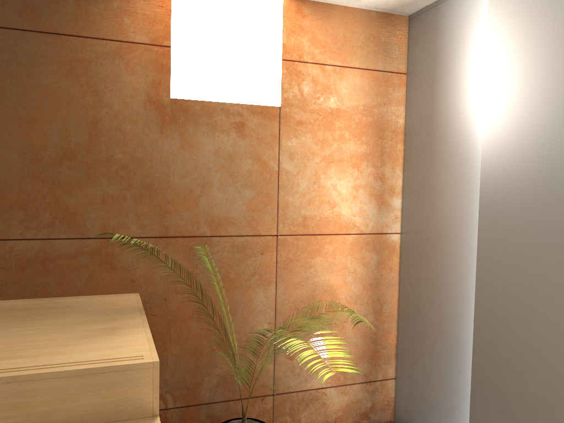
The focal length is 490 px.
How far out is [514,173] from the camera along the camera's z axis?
2043 mm

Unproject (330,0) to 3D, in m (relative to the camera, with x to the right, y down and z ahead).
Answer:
(0.27, -1.18, 2.72)

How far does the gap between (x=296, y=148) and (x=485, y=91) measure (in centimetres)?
103

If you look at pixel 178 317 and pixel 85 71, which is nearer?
pixel 85 71

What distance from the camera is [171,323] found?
8.43 feet

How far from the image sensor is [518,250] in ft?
6.66

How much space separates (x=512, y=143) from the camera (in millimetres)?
2048

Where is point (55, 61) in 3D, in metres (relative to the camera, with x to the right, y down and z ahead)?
(-1.07, -0.71, 2.31)

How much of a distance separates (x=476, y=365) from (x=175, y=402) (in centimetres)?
154

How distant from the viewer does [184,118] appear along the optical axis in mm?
2528

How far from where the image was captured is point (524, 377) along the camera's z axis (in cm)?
201

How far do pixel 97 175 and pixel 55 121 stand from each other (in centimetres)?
31

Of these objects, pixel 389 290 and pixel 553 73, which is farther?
pixel 389 290

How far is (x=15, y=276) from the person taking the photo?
2306mm

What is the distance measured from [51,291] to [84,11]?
4.44 feet

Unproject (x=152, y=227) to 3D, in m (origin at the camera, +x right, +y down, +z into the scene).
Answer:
(-0.67, 0.08, 2.51)

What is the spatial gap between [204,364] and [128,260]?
705 millimetres

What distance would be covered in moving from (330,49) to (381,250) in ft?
4.01

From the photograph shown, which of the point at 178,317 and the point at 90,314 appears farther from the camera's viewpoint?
the point at 178,317

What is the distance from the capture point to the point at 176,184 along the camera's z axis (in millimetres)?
2536

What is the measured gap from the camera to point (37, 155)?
2305 mm

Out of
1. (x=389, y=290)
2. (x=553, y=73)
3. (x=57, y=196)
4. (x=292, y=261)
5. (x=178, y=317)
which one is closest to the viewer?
(x=553, y=73)

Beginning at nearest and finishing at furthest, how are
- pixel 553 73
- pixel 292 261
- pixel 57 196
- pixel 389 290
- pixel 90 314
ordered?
pixel 553 73
pixel 90 314
pixel 57 196
pixel 292 261
pixel 389 290
